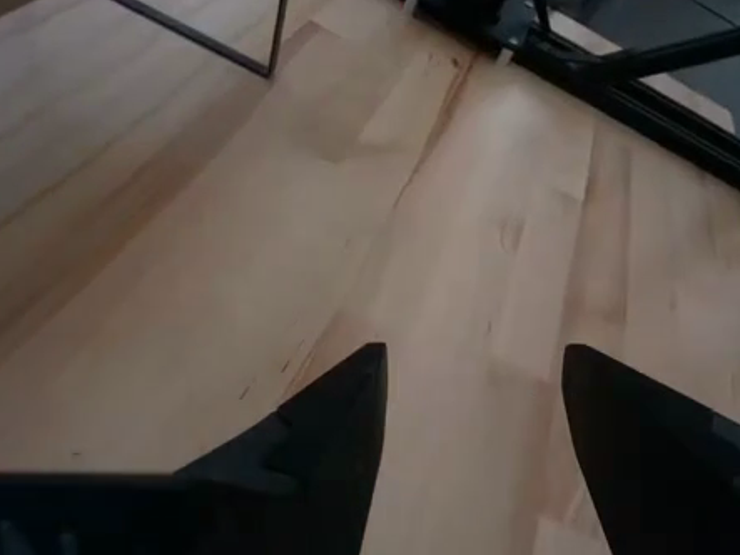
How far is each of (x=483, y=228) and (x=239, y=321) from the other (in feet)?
0.612

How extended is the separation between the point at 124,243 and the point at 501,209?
0.253 meters

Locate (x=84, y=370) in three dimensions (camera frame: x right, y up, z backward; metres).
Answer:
(-0.124, -0.040, -0.250)

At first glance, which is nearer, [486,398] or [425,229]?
[486,398]

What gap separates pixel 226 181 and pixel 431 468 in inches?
8.08

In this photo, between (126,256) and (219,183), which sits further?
(219,183)

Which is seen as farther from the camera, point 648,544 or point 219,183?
point 219,183

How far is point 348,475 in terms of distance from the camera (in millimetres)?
76

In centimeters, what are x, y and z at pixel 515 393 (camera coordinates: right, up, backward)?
(8.5, -6.8, -30.8)

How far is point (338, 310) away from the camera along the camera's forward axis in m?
0.307

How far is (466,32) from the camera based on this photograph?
53.4 cm

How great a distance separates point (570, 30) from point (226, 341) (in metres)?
0.584

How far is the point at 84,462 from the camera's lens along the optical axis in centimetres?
22.9

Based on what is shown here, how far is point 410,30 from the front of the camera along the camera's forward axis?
515mm

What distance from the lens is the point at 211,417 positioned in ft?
0.830

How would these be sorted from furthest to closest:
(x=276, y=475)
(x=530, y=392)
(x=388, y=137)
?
1. (x=388, y=137)
2. (x=530, y=392)
3. (x=276, y=475)

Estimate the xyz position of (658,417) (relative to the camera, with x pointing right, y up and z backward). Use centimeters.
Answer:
(3.9, -1.9, -6.9)

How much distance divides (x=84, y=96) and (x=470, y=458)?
0.309m

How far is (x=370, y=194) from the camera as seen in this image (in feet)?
1.209

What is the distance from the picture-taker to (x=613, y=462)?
0.263 ft

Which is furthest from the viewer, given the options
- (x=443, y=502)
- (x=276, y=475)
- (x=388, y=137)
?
(x=388, y=137)

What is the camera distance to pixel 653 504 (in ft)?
0.226

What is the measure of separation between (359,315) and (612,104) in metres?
0.399
